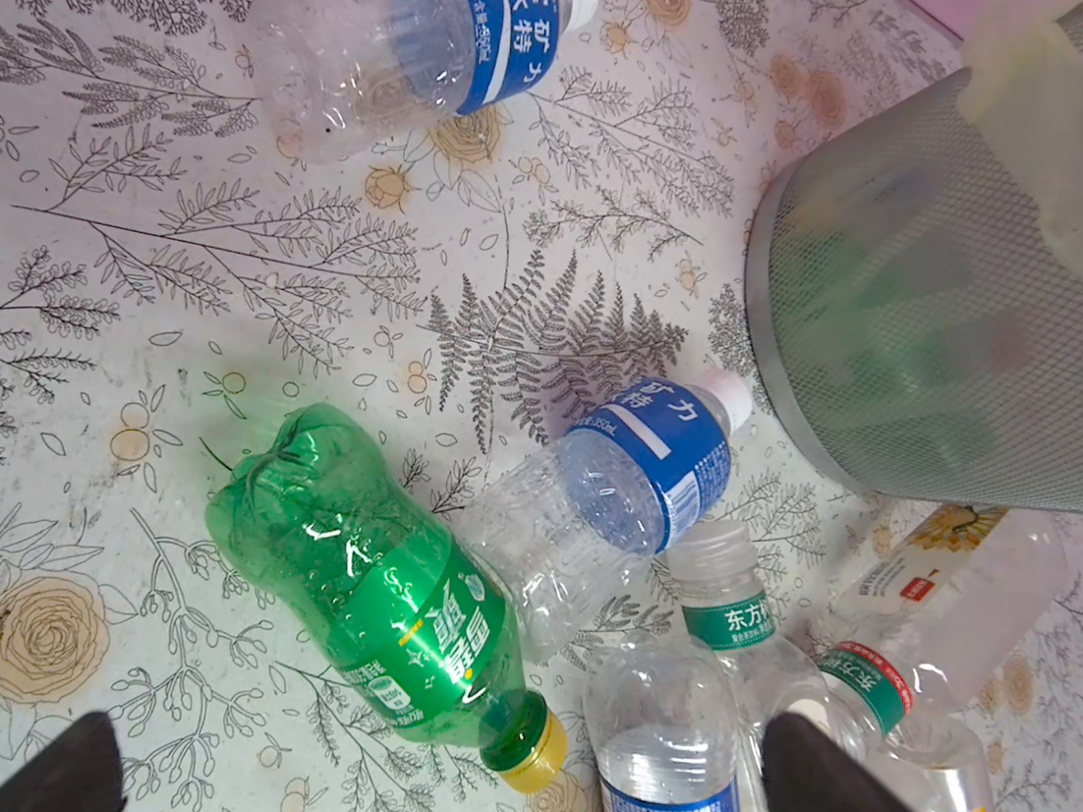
Tip to tip, the whole green bottle at (313, 520) measures about 16 centimeters.
The depth at the blue-labelled bottle at (412, 36) is 24 centimeters.
The estimated distance from the green-printed label at (419, 679) to the whole green bottle at (313, 520) is 6 centimeters.
The picture puts the whole green bottle at (313, 520) at a depth of 21 centimeters.
